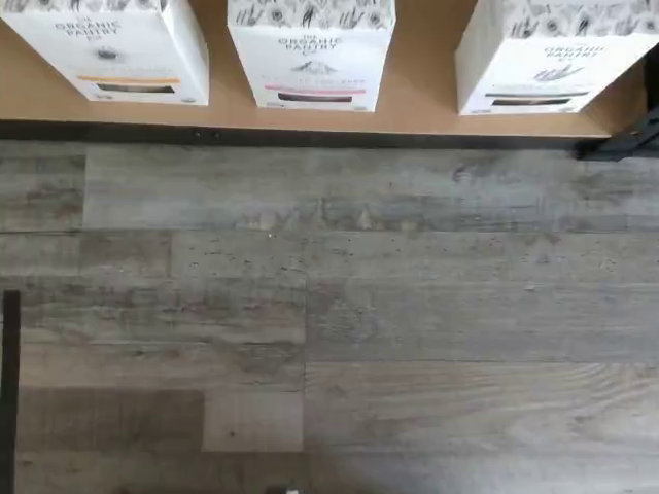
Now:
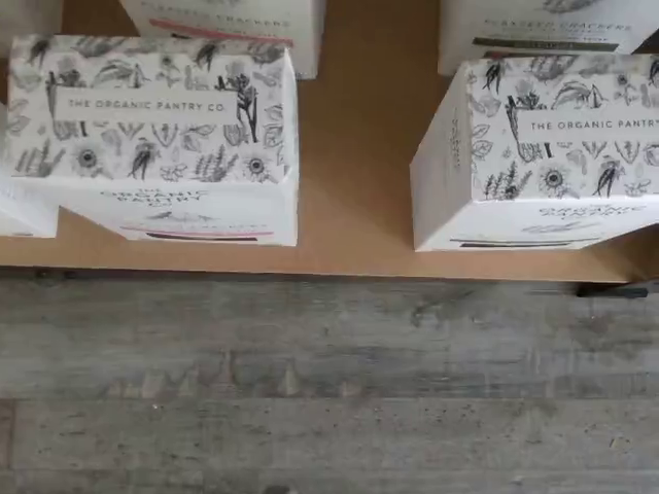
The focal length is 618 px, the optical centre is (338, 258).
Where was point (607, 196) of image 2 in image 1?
[584, 35]
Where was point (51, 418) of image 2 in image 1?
[198, 242]
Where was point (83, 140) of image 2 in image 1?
[274, 4]
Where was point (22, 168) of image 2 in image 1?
[238, 20]
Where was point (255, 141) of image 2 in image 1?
[374, 3]
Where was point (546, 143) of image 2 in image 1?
[547, 4]
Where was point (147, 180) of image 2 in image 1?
[310, 28]
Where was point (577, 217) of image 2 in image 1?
[568, 59]
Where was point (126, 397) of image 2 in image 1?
[249, 229]
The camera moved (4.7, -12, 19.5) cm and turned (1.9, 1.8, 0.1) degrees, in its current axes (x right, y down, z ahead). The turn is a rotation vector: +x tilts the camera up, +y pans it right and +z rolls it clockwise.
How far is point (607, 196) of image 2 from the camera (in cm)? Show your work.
Match in image 1: (584, 35)
Lens distortion: small
Without the rotation = (584, 35) rotated by (-1.9, -1.8, -0.1) degrees = (559, 60)
Parallax in y = 60 - 196 = -136 px
Pixels from centre = 60 - 258 = -198 px
Depth = (focal length * move down - pixels from centre * move ahead) / parallax = (618 * (-12) - (-198) * 19.5) / (-136) = (-7416 - (-3861)) / (-136) = -3555 / (-136) = 26.1 cm
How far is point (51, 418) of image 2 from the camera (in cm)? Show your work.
Match in image 1: (198, 242)
Lens distortion: small
Without the rotation = (198, 242) rotated by (-1.9, -1.8, -0.1) degrees = (177, 263)
Parallax in y = 263 - 418 = -155 px
Pixels from centre = 263 - 258 = 5 px
Depth = (focal length * move down - pixels from centre * move ahead) / parallax = (618 * (-12) - 5 * 19.5) / (-155) = (-7416 - 97.5) / (-155) = -7513.5 / (-155) = 48.5 cm
